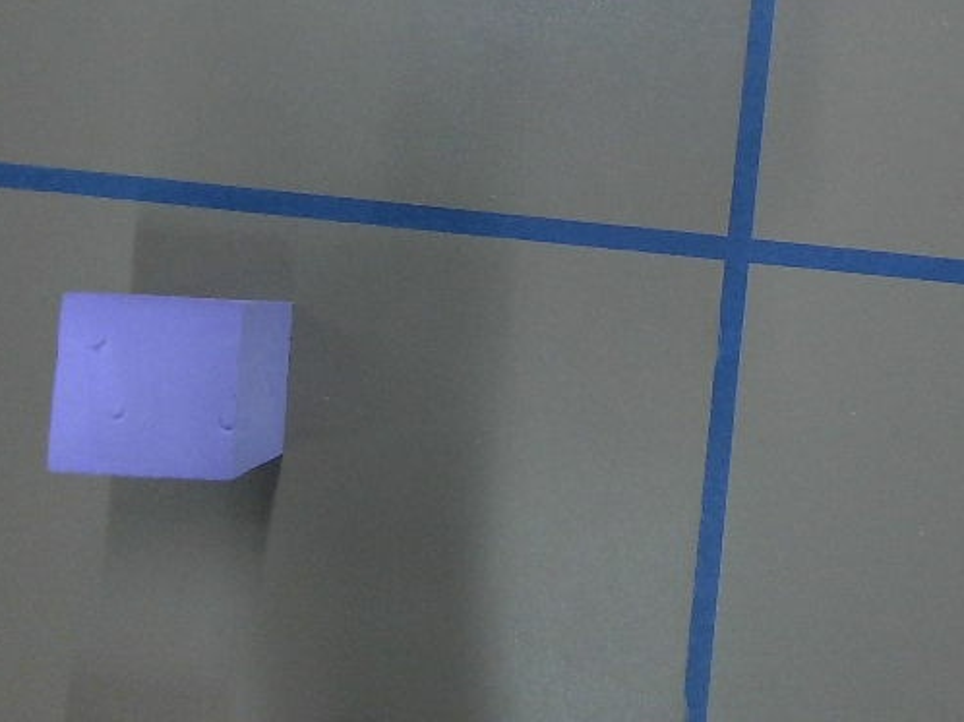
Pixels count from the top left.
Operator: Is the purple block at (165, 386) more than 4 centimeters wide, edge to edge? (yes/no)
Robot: Yes.
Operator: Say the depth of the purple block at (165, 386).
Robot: Around 30.0 centimeters.
